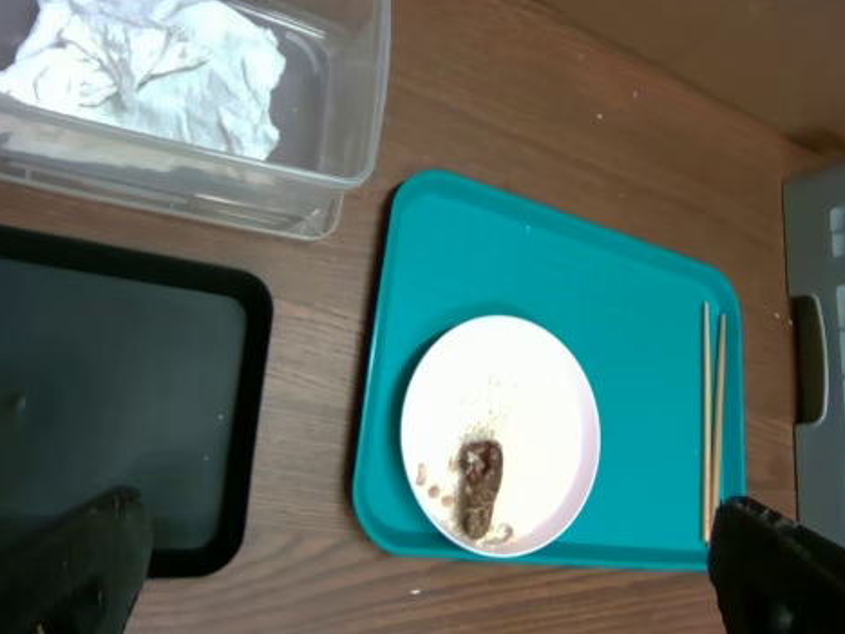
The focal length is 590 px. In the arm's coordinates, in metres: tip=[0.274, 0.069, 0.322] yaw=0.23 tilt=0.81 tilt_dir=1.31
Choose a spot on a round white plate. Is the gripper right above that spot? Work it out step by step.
Round white plate: at (500, 386)
Where the gripper would land: (204, 463)
Gap right in the image ≈ 0.222 m
Gap up in the image ≈ 0.061 m
Image right, in the arm's axes = (cos(yaw), sin(yaw)) = (cos(0.23), sin(0.23)) = (0.974, 0.228)
Image up, in the arm's axes = (-sin(yaw), cos(yaw)) = (-0.228, 0.974)
Move = gap right × image right + gap up × image up = 0.222 × (0.974, 0.228) + 0.061 × (-0.228, 0.974) = (0.202, 0.110) m
Goal = tip + move = (0.274, 0.069) + (0.202, 0.110) = (0.476, 0.179) m
Distance to move = √(0.202² + 0.110²) = 0.230 m
Lined up (within 0.02 m)? 0.230 ≥ 0.02, so no
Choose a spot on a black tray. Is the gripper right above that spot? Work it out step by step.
Black tray: at (58, 355)
Where the gripper would land: (204, 463)
Gap right in the image ≈ -0.090 m
Gap up in the image ≈ 0.062 m
Image right, in the arm's axes = (cos(yaw), sin(yaw)) = (cos(0.23), sin(0.23)) = (0.974, 0.228)
Image up, in the arm's axes = (-sin(yaw), cos(yaw)) = (-0.228, 0.974)
Move = gap right × image right + gap up × image up = -0.090 × (0.974, 0.228) + 0.062 × (-0.228, 0.974) = (-0.102, 0.040) m
Goal = tip + move = (0.274, 0.069) + (-0.102, 0.040) = (0.172, 0.109) m
Distance to move = √((-0.102)² + 0.040²) = 0.110 m
Lined up (within 0.02 m)? 0.110 ≥ 0.02, so no
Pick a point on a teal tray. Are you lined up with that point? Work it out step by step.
Teal tray: at (489, 254)
Where the gripper would land: (204, 463)
Gap right in the image ≈ 0.217 m
Gap up in the image ≈ 0.176 m
Image right, in the arm's axes = (cos(yaw), sin(yaw)) = (cos(0.23), sin(0.23)) = (0.974, 0.228)
Image up, in the arm's axes = (-sin(yaw), cos(yaw)) = (-0.228, 0.974)
Move = gap right × image right + gap up × image up = 0.217 × (0.974, 0.228) + 0.176 × (-0.228, 0.974) = (0.171, 0.221) m
Goal = tip + move = (0.274, 0.069) + (0.171, 0.221) = (0.445, 0.290) m
Distance to move = √(0.171² + 0.221²) = 0.279 m
Lined up (within 0.02 m)? 0.279 ≥ 0.02, so no
